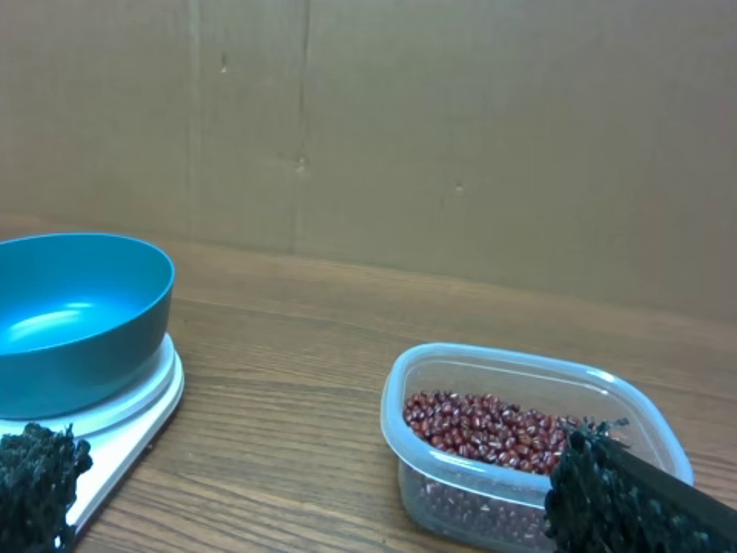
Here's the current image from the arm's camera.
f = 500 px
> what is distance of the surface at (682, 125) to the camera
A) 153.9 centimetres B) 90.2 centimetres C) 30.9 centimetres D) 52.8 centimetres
D)
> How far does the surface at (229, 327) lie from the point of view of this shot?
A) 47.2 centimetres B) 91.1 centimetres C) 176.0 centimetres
A)
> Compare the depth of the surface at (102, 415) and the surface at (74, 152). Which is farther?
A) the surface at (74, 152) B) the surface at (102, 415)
A)
